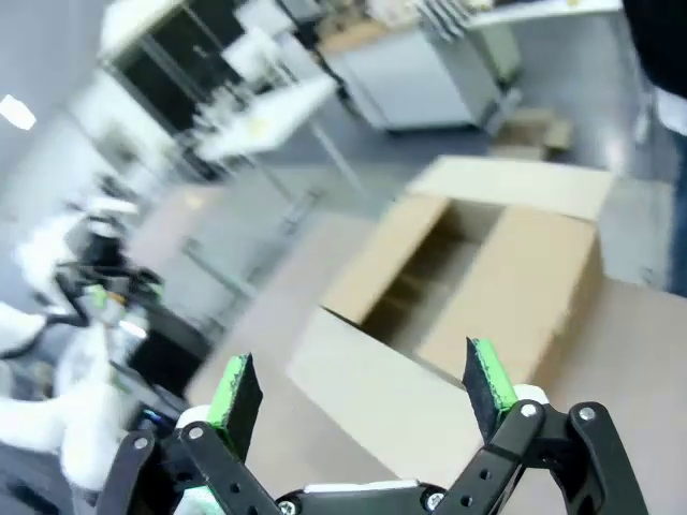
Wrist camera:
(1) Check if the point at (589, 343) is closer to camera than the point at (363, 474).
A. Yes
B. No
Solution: A.
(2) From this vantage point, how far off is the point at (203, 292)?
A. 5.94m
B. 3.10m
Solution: B.
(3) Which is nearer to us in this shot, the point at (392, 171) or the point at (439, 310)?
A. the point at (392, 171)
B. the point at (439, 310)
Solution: B.
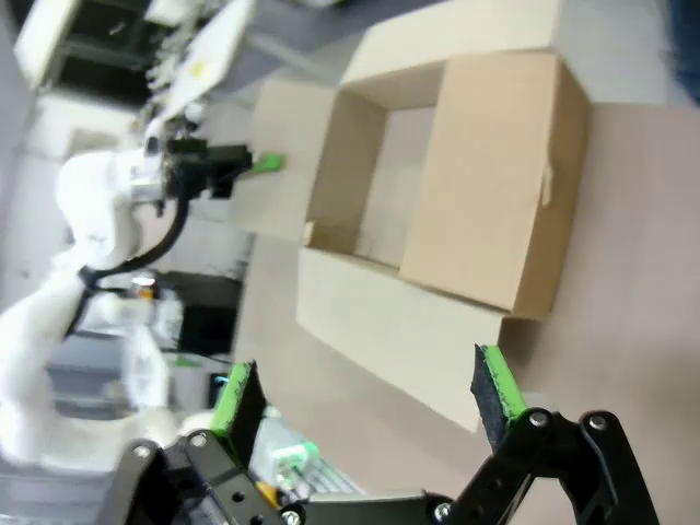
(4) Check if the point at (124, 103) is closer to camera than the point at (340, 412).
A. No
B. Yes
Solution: A.
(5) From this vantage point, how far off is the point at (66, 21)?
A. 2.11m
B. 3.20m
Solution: B.
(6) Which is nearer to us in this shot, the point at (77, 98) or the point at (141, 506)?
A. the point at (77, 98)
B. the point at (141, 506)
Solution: B.
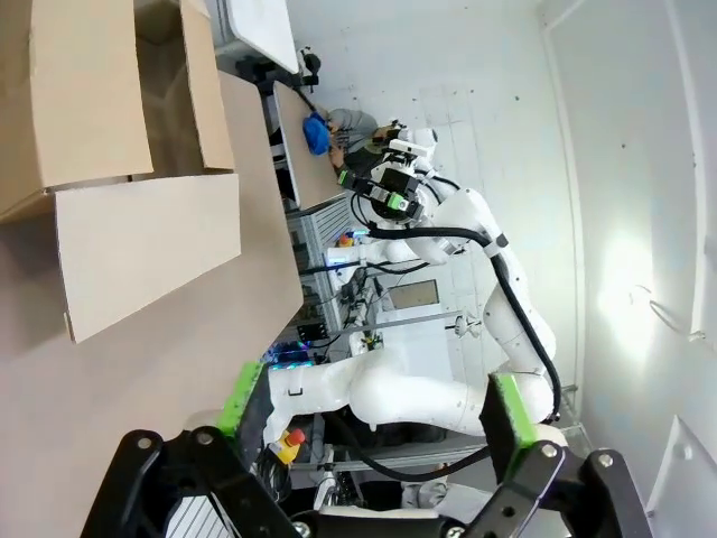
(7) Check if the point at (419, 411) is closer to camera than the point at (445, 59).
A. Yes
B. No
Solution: A.
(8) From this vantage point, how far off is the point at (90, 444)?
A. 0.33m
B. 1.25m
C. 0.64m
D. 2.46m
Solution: A.
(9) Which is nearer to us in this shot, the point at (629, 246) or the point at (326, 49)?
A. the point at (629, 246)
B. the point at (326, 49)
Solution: A.
